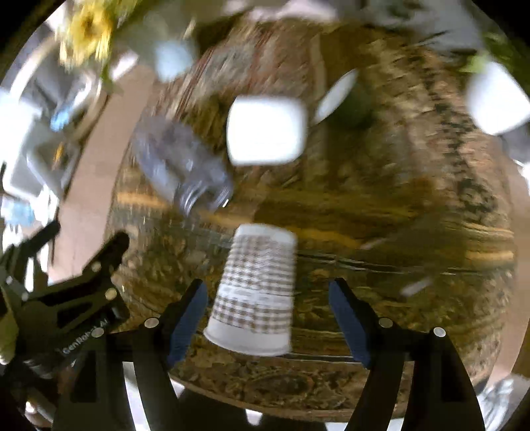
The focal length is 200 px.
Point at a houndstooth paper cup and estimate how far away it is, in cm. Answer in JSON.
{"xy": [251, 316], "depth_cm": 13.3}
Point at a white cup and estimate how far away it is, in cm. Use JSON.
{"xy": [265, 127], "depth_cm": 16.8}
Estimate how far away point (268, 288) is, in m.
0.144
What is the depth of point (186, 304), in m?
0.085
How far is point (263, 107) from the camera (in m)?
0.165
